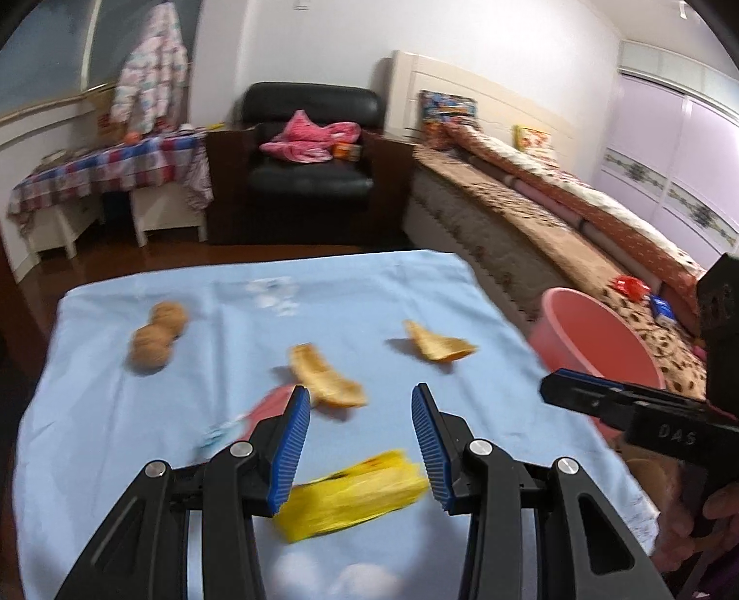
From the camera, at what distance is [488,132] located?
175.3 cm

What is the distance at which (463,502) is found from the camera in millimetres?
62

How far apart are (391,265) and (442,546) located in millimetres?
301

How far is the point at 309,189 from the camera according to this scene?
3.954ft

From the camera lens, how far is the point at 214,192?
3.660 ft

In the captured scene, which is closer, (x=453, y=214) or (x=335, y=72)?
(x=453, y=214)

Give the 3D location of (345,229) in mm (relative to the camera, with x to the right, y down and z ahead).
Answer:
(-112, -328, 1373)

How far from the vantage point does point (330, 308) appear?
0.984 ft

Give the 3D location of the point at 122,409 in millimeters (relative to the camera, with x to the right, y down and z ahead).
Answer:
(-190, 81, 161)

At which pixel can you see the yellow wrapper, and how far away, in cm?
(351, 493), 14.4 cm

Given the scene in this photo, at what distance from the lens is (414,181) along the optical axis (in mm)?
1312

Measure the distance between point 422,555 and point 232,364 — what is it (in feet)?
0.657

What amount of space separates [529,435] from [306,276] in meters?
0.270

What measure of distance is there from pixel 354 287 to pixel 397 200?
1126 mm

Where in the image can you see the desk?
[122,415]

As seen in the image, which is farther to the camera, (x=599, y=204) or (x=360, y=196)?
(x=360, y=196)

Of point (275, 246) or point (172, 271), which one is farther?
point (275, 246)

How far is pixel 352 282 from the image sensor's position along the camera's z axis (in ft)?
1.080

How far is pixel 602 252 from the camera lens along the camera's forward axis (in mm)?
656
